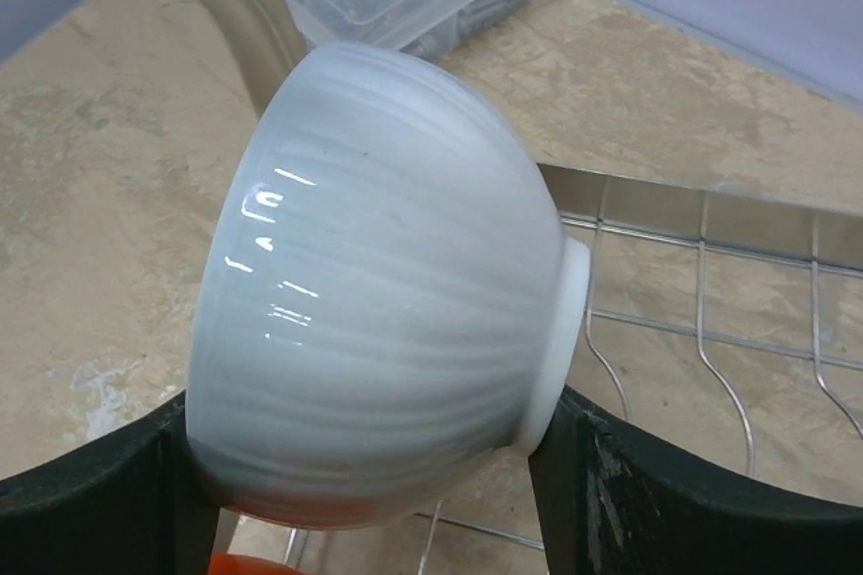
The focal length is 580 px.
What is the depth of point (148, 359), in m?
0.27
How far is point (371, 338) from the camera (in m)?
0.09
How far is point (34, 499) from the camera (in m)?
0.07
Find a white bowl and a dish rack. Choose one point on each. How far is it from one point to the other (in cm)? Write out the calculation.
White bowl: at (397, 279), depth ≈ 9.5 cm
Dish rack: at (815, 266), depth ≈ 25.9 cm
Gap across the image ≈ 19.2 cm
Depth gap = 25.9 - 9.5 = 16.4 cm
Distance = √(gap across the image² + depth gap²) = √(19.2² + 16.4²) = 25.3 cm
